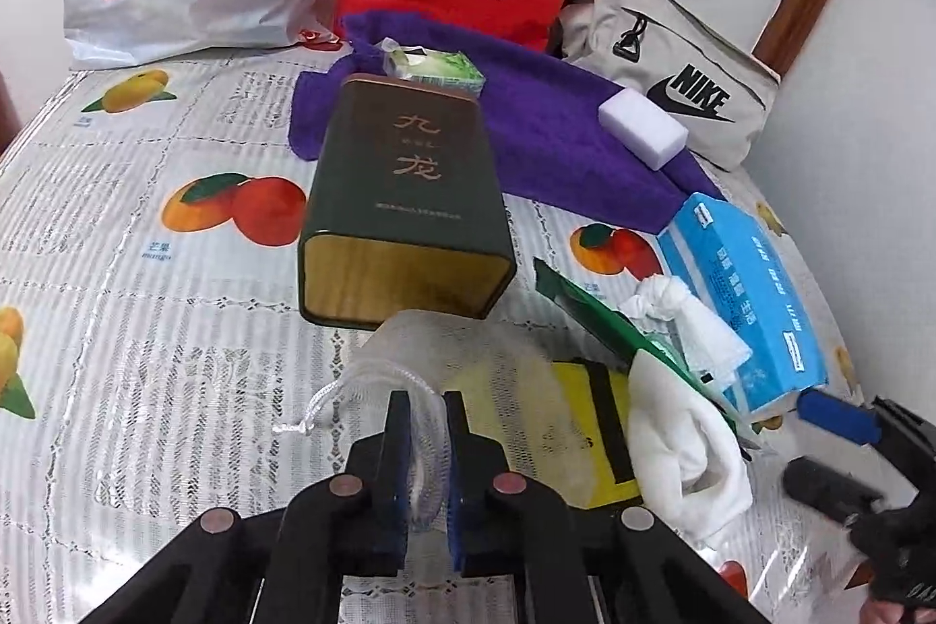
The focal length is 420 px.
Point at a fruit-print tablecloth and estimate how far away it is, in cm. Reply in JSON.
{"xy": [92, 302], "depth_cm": 15.5}
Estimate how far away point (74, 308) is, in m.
0.150
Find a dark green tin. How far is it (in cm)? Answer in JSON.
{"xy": [410, 207], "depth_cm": 14.7}
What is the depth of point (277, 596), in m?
0.050
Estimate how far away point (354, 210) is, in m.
0.141
